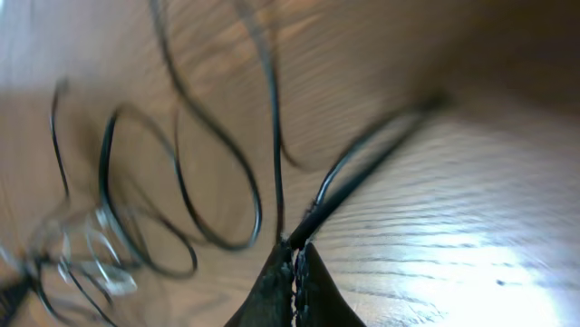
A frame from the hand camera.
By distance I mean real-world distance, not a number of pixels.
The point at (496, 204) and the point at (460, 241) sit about 25 millimeters from each other.
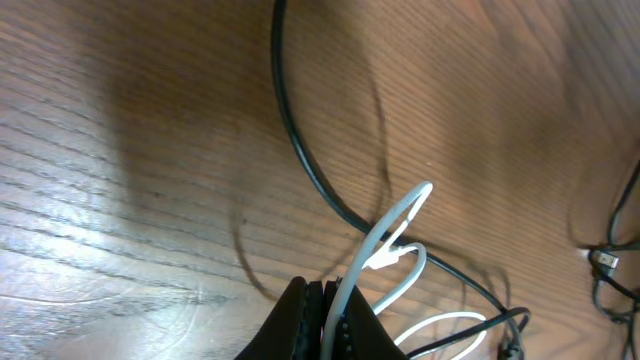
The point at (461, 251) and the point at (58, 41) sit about 239 millimeters from each other.
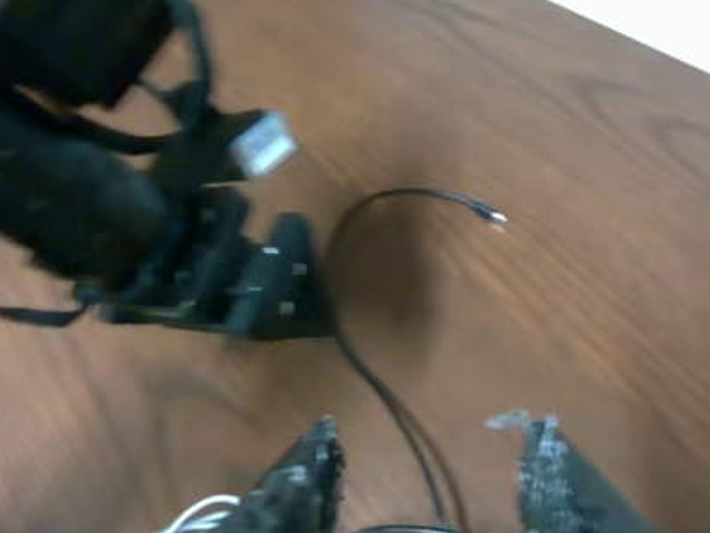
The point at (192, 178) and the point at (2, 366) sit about 273 millimeters from each other.
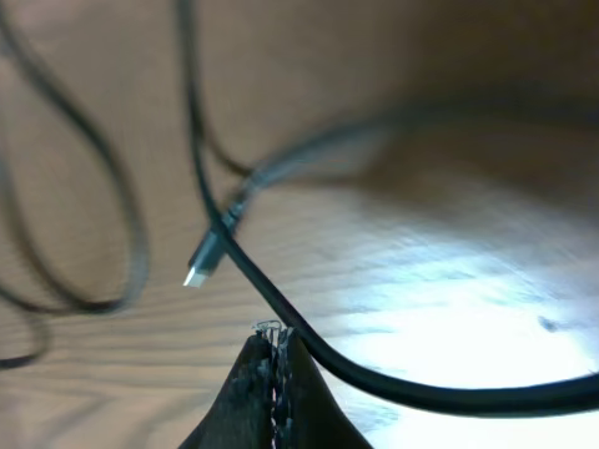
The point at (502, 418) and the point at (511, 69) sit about 107 millimeters from each other.
